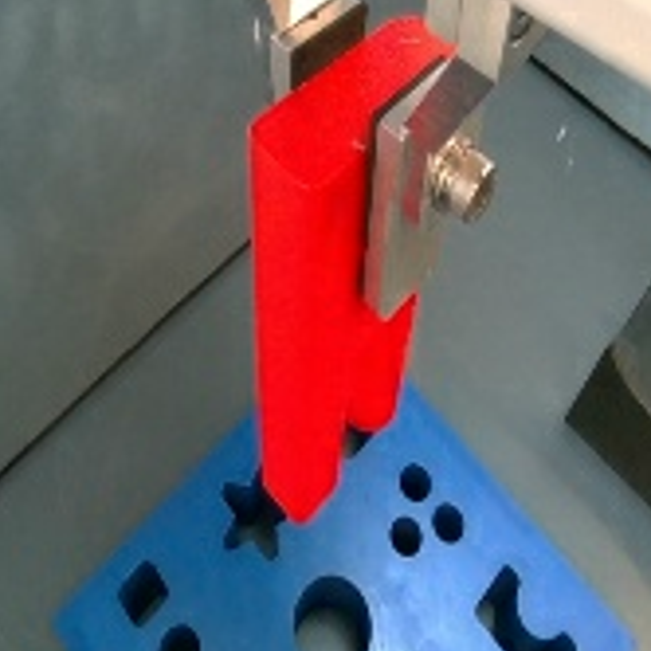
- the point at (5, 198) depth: 393 mm.
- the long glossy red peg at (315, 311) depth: 132 mm.
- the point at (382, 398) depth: 196 mm.
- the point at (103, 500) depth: 406 mm.
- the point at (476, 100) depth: 112 mm.
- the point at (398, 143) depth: 112 mm.
